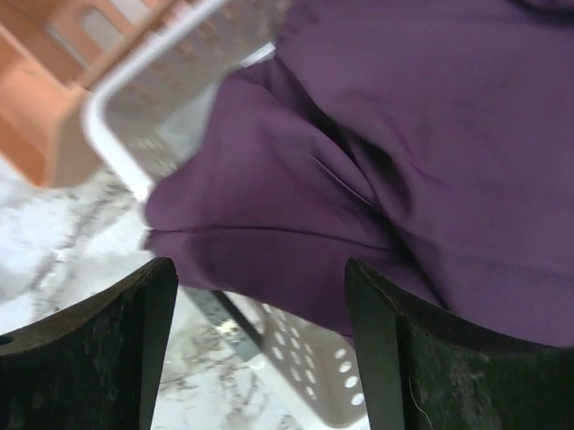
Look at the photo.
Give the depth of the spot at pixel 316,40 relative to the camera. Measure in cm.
18.5

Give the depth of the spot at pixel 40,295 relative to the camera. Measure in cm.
26.6

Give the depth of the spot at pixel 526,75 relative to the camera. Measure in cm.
16.8

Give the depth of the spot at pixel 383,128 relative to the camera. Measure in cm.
16.6

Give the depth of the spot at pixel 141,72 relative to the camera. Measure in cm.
17.6

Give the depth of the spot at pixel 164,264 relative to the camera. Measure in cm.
13.4

